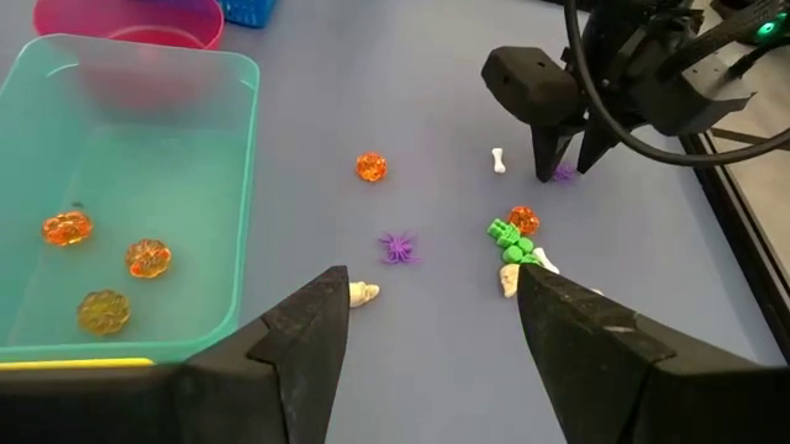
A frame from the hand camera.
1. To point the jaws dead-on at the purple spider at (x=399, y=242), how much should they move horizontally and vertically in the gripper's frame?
To line the gripper up with the purple spider at (x=399, y=242) in its own frame, it should move 0.7 cm to the left and 5.8 cm down.
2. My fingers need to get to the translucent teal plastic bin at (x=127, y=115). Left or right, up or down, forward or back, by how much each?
Go 20.1 cm to the left, 2.6 cm up and 19.6 cm forward.
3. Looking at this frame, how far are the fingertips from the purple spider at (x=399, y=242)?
Approximately 17.5 cm.
